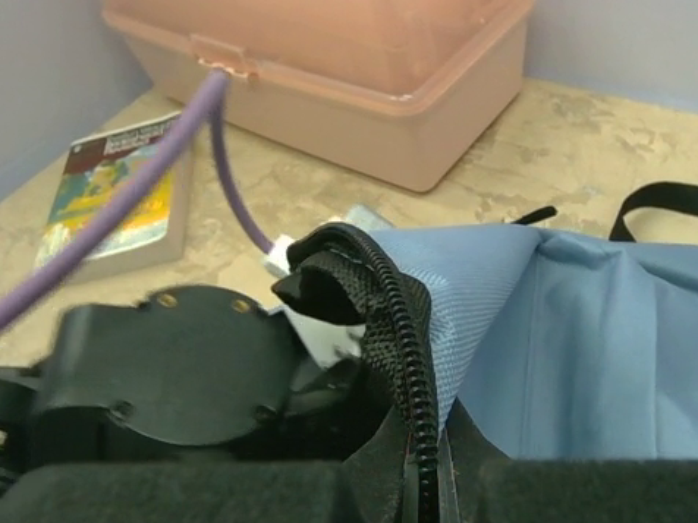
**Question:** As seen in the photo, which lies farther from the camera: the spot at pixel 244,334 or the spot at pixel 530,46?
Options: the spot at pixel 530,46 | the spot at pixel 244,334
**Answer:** the spot at pixel 530,46

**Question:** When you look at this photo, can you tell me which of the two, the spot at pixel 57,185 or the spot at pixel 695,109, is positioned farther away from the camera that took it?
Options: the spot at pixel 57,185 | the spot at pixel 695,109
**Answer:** the spot at pixel 57,185

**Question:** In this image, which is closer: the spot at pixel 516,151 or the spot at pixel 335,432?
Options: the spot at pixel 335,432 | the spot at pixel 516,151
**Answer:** the spot at pixel 335,432

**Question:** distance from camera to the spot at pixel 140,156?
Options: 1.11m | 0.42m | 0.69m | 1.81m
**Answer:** 0.69m

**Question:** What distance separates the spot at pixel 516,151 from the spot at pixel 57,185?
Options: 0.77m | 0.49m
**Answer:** 0.49m

